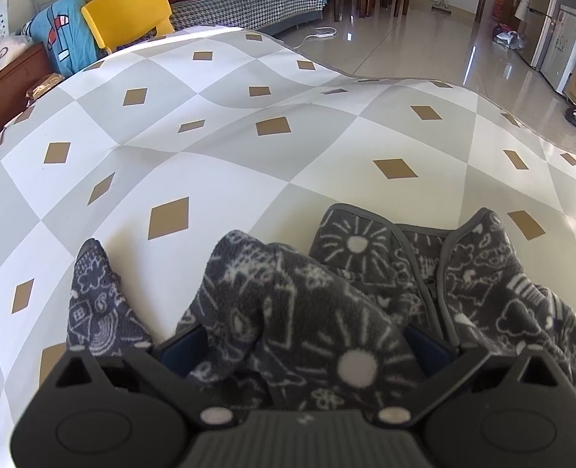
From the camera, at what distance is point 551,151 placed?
17.45 inches

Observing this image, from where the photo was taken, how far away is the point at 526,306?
168mm

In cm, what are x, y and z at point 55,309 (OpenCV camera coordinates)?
(-24.5, 7.2, 23.7)

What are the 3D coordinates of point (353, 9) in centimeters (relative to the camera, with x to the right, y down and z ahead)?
(49.6, -185.0, 191.7)

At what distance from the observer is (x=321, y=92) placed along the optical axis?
1.715 ft

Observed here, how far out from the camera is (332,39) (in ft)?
4.847

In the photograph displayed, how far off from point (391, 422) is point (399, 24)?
276.3 centimetres

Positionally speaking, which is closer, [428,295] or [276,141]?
[428,295]

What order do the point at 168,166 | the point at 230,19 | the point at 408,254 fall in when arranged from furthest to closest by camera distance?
the point at 230,19
the point at 168,166
the point at 408,254

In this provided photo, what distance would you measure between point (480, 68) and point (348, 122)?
1874mm

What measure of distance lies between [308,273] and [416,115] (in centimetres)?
41.5

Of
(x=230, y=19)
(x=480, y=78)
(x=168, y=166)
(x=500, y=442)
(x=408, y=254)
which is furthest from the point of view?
(x=480, y=78)

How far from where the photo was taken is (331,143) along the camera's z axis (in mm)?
366

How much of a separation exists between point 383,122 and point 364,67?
1039 millimetres

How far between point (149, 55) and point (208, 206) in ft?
1.670

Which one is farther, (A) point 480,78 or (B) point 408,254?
(A) point 480,78

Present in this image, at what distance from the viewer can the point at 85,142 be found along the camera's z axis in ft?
1.406

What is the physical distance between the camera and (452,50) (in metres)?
1.629

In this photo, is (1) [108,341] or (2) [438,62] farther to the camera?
(2) [438,62]

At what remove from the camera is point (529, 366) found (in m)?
0.063

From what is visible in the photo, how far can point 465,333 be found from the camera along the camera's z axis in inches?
5.92

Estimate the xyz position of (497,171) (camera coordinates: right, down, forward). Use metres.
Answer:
(0.302, -0.098, 0.355)

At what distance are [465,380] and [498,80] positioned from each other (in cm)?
213.3
